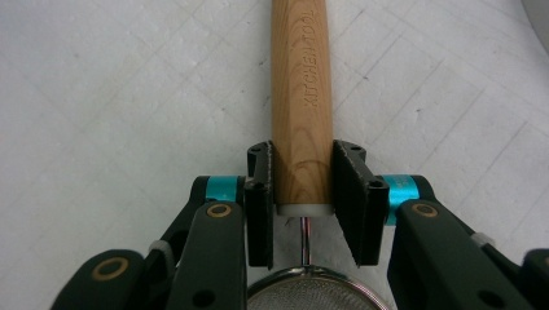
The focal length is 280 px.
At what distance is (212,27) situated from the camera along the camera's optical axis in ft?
0.412

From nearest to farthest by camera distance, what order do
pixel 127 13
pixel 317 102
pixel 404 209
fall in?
1. pixel 404 209
2. pixel 317 102
3. pixel 127 13

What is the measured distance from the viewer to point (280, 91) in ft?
0.299

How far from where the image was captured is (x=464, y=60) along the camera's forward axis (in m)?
0.112

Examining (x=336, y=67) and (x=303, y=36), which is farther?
(x=336, y=67)

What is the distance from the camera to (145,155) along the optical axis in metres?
0.118

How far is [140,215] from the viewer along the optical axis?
11.4cm

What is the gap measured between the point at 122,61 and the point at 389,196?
0.125 metres

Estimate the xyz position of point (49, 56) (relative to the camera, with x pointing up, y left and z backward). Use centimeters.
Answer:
(4.6, 10.5, -13.1)

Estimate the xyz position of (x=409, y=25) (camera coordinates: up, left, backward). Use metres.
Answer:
(0.054, -0.057, -0.117)

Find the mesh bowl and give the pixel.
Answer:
(316, 295)

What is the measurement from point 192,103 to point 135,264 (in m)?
0.082

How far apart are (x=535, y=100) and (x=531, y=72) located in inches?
0.44

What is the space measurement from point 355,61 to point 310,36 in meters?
0.033

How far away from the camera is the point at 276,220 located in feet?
0.341

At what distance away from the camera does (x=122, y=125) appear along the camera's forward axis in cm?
12.2

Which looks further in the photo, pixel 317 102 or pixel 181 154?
pixel 181 154

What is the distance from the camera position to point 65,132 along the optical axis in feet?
0.406
